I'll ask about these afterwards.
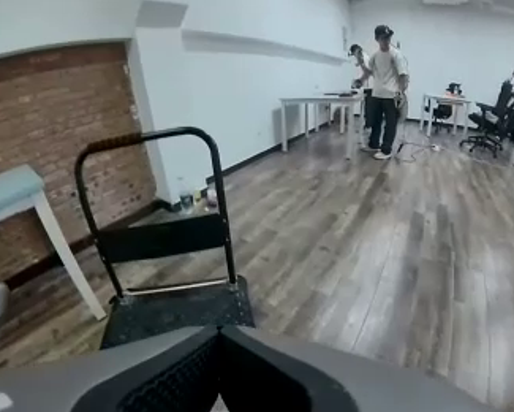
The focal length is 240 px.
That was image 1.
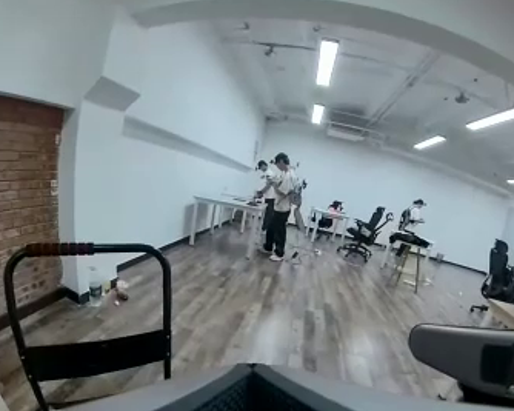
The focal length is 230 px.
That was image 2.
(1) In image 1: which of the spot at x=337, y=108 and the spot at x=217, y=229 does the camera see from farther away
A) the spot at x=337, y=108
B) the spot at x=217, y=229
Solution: A
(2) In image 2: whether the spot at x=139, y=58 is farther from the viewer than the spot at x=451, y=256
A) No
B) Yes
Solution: A
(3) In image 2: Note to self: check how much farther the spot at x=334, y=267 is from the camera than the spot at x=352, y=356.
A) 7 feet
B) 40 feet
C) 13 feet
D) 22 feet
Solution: A
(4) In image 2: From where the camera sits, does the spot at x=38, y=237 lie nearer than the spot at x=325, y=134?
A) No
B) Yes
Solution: B
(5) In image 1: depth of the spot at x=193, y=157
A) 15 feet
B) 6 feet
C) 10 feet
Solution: B
